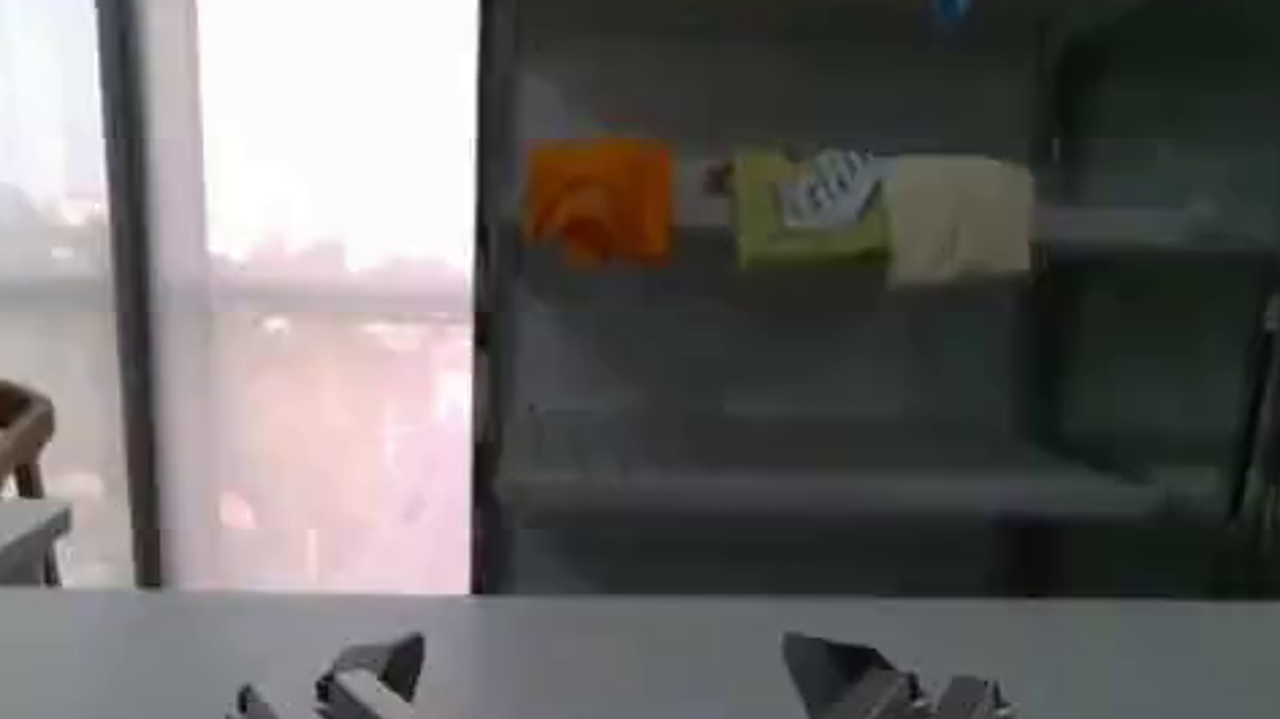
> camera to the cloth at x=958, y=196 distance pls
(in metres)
1.120 metres.
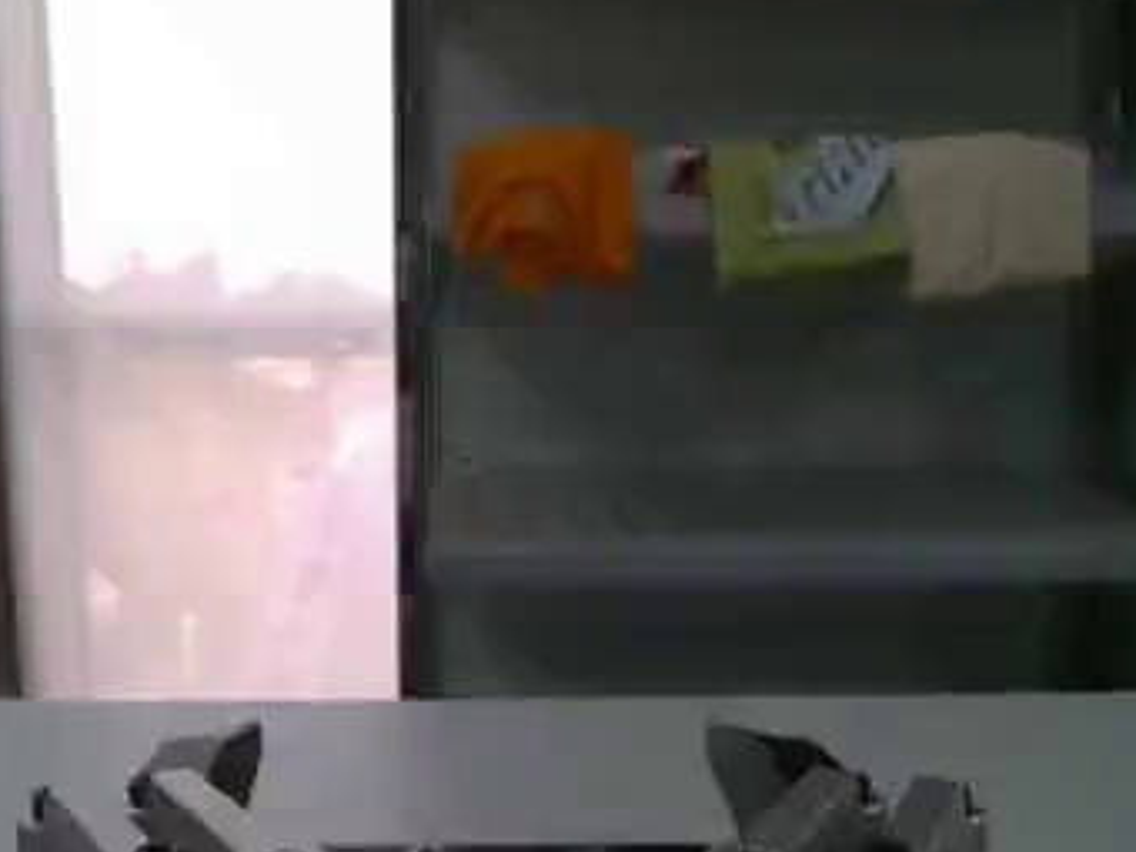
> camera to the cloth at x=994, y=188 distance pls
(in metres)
1.102 metres.
